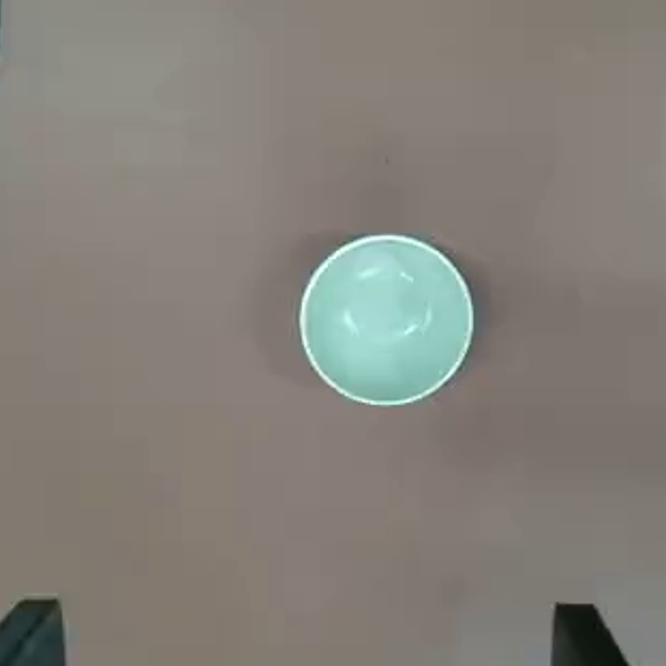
Query: I'm curious how wide the small bowl is. I need it in cm. Roughly is fine. Just the number.
Result: 13
Query: how far away is the small bowl from the camera in this shot
I need it in cm. Roughly is fine. Just the number.
Result: 62
